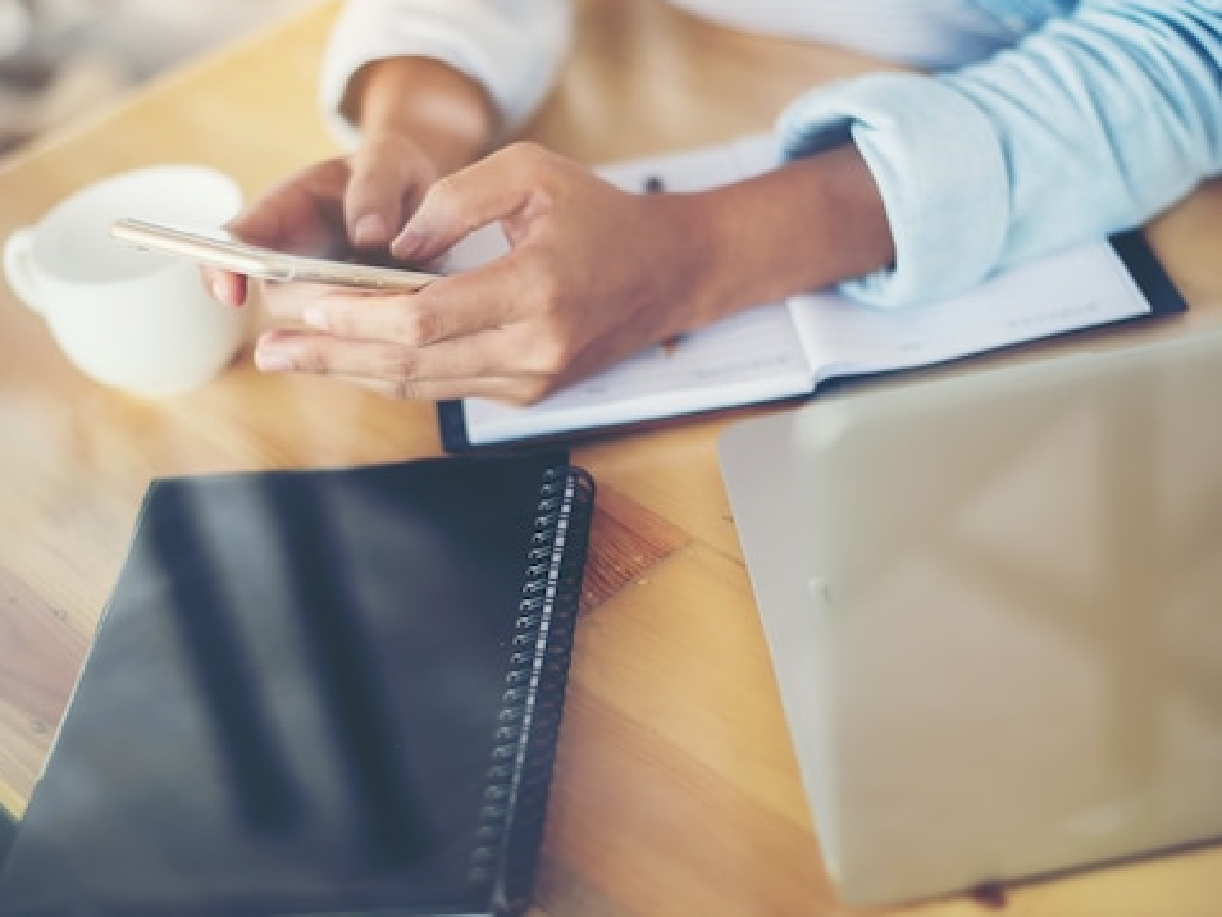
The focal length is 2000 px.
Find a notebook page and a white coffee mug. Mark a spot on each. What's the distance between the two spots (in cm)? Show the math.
Notebook page: at (969, 316), depth ≈ 82.8 cm
White coffee mug: at (129, 283), depth ≈ 81.9 cm
Difference in the image plane ≈ 34.5 cm
Depth difference = 82.8 - 81.9 = 0.9 cm
Distance = √(difference in the image plane² + depth difference²) = √(34.5² + 0.9²) = 34.5 cm
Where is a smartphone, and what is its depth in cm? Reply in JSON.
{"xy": [262, 257], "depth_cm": 74.7}
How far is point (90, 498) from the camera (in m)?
0.830
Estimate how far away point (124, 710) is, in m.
0.716
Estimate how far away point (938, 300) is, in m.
0.840
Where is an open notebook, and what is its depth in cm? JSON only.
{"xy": [813, 326], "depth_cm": 82.9}
